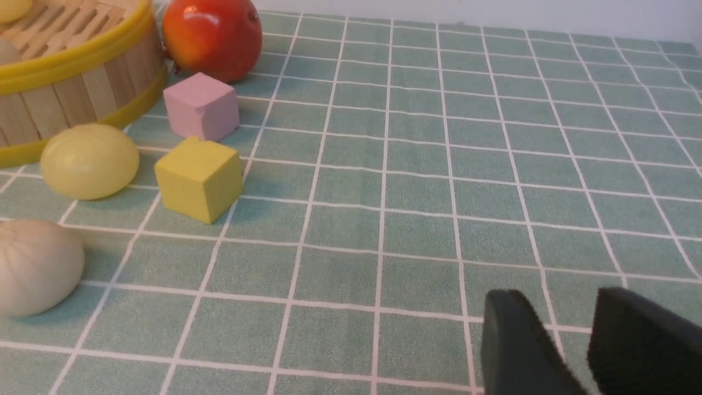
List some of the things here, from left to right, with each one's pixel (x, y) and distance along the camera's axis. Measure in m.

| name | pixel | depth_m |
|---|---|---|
| beige round vegetable | [42, 262] | 0.238 |
| yellow wooden basket | [82, 62] | 0.320 |
| yellow potato | [94, 161] | 0.295 |
| yellow cube | [199, 180] | 0.280 |
| pink cube | [204, 107] | 0.337 |
| red apple | [221, 40] | 0.375 |

